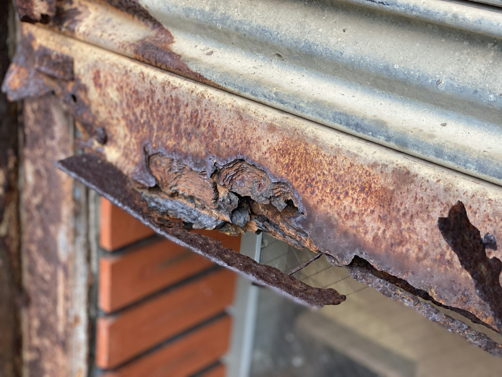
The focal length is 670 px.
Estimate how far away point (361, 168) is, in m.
0.437
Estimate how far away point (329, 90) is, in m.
0.458
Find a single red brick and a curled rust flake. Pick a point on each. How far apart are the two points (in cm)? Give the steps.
Single red brick: at (145, 272), depth ≈ 79.2 cm
Curled rust flake: at (195, 241), depth ≈ 48.7 cm
Offset in the image plane ≈ 10.4 cm
Depth offset = 79.2 - 48.7 = 30.5 cm
Distance = √(offset in the image plane² + depth offset²) = √(10.4² + 30.5²) = 32.2 cm
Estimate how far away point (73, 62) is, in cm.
56.3
